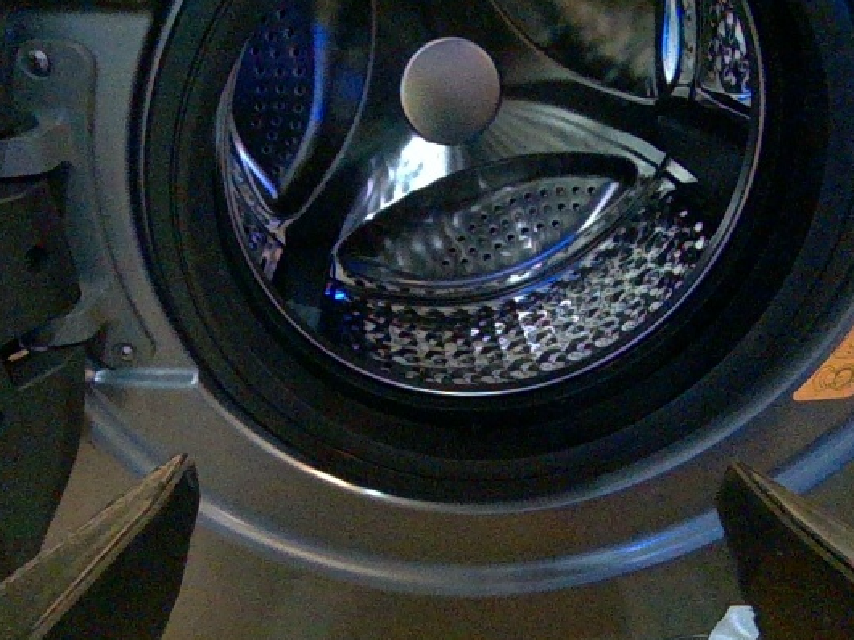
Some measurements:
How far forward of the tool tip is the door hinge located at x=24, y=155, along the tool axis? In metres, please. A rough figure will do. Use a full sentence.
Along where the gripper points, the separation between its tips and the door hinge located at x=24, y=155 is 0.19 m.
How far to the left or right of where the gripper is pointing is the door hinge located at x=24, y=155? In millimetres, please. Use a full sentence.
The horizontal offset in the image from the tool tip to the door hinge located at x=24, y=155 is 161 mm to the left.
